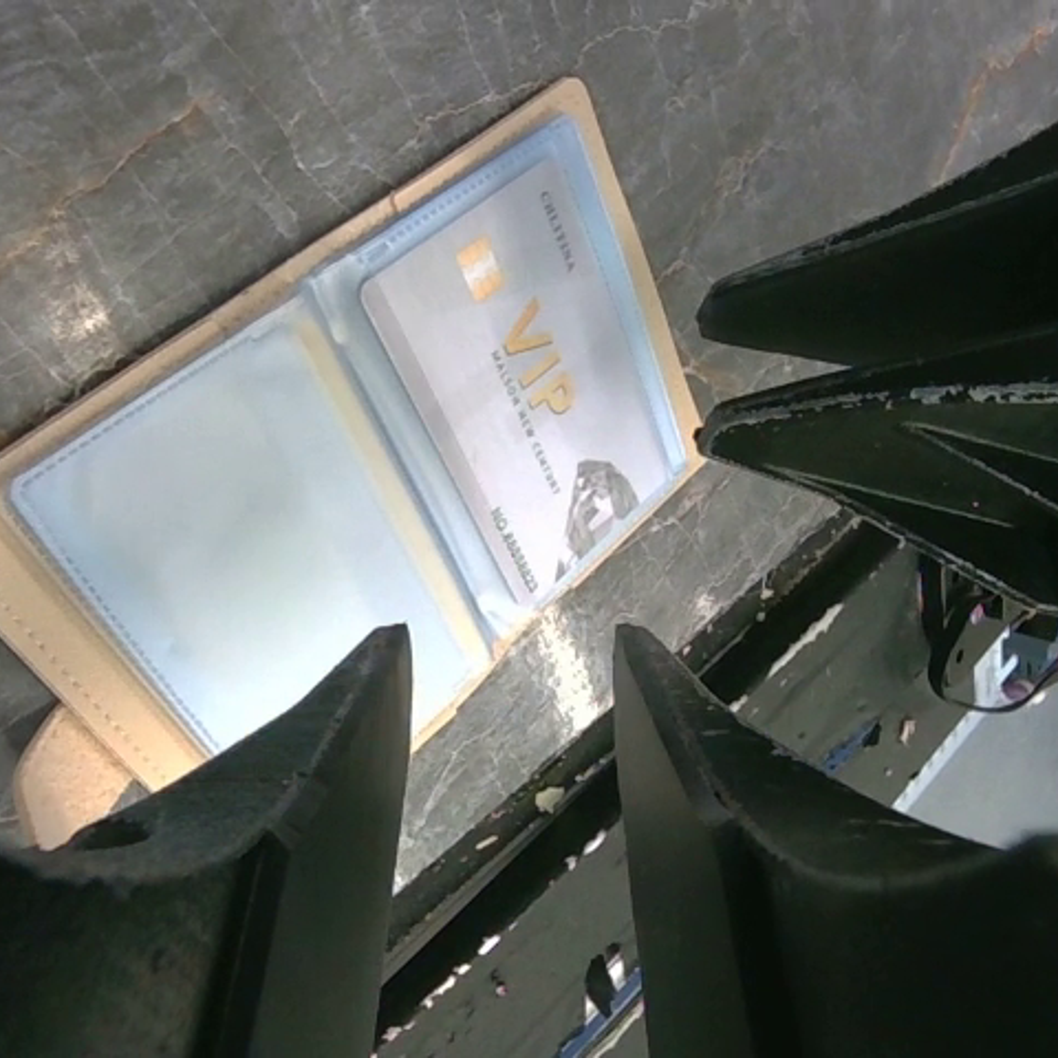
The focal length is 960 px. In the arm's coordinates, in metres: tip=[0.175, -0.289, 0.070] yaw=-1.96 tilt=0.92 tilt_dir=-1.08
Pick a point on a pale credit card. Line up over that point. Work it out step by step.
Pale credit card: pixel (492, 314)
Spot straight below the gripper: (335, 579)
Offset right in the picture ≈ 0.036 m
Offset up in the picture ≈ 0.052 m
Picture right, in the arm's axes = (cos(yaw), sin(yaw)) = (cos(-1.96), sin(-1.96)) = (-0.379, -0.925)
Picture up, in the arm's axes = (-sin(yaw), cos(yaw)) = (0.925, -0.379)
Move = offset right × picture right + offset up × picture up = 0.036 × (-0.379, -0.925) + 0.052 × (0.925, -0.379) = (0.034, -0.053) m
New position = tip + move = (0.175, -0.289) + (0.034, -0.053) = (0.209, -0.342) m
Distance to move = √(0.034² + (-0.053)²) = 0.063 m
Lined up already (within 0.02 m)? 0.063 ≥ 0.02, so no
